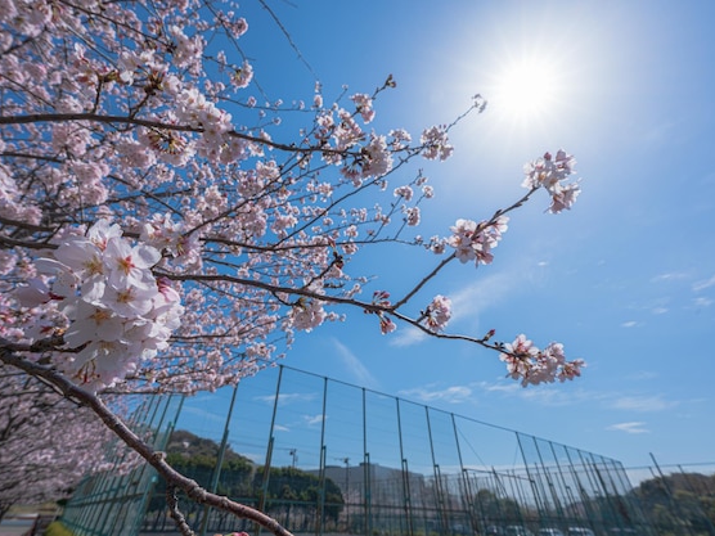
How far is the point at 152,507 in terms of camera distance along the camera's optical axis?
20.3 feet

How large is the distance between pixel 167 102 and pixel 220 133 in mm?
2132

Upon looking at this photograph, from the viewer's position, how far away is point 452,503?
30.1ft

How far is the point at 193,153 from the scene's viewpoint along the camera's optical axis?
1847 mm

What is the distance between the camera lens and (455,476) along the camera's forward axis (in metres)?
9.49

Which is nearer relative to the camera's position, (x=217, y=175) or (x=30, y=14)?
(x=30, y=14)

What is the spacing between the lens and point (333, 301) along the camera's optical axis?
1.48 m

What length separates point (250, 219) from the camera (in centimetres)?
354

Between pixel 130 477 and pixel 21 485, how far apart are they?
598 centimetres

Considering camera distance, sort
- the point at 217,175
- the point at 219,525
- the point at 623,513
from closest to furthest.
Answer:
the point at 217,175 → the point at 219,525 → the point at 623,513

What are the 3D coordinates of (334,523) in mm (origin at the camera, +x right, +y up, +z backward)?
(-516, -5637, -7342)

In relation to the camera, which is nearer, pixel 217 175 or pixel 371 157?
pixel 371 157

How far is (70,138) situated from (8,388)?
4166 mm

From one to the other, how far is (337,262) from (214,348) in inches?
195

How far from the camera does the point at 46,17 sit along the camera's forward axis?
1.90m

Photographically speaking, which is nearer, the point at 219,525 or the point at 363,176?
the point at 363,176

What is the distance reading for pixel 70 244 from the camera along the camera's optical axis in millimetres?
712

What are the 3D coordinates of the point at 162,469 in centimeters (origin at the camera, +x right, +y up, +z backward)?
(-41, -42, -68)

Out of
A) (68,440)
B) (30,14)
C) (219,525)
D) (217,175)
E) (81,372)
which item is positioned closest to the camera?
(81,372)

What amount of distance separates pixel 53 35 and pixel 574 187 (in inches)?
157

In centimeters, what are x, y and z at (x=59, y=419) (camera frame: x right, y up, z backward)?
(-613, -311, -656)

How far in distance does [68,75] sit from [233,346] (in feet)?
13.8

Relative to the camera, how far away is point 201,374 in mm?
5094
